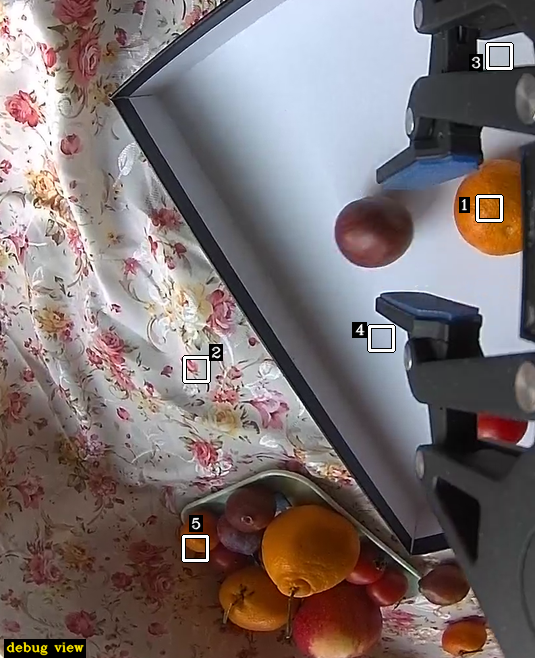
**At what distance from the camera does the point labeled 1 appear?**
About 0.185 m from the camera.

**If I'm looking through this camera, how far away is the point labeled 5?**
The camera is 0.380 m from the point labeled 5.

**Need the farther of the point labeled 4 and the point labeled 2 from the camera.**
It's the point labeled 2.

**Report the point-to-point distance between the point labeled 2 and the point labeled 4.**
Looks like 0.120 m.

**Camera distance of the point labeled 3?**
I'd say 0.173 m.

